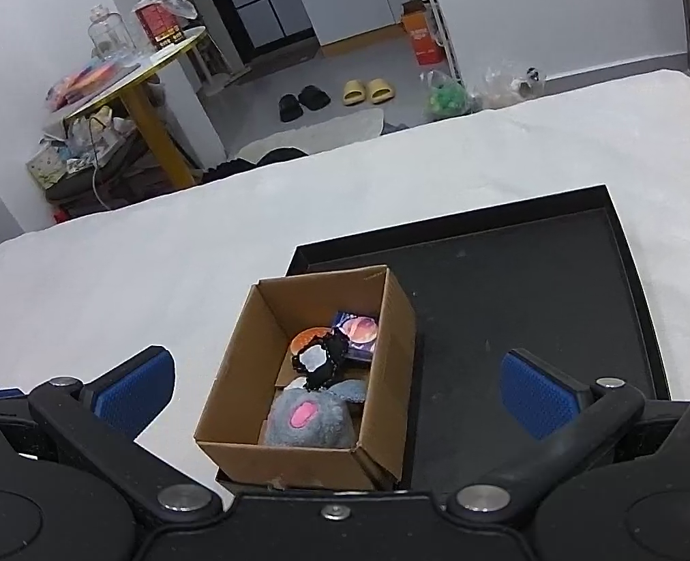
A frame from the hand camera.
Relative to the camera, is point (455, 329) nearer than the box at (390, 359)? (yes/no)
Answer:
no
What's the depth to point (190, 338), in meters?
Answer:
Close to 0.651m.
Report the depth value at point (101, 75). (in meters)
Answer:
Approximately 1.126m.
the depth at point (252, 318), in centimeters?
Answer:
Maybe 49.9cm.
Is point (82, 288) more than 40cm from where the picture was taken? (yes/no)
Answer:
yes
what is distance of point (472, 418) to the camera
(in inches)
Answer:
That's 16.6in.
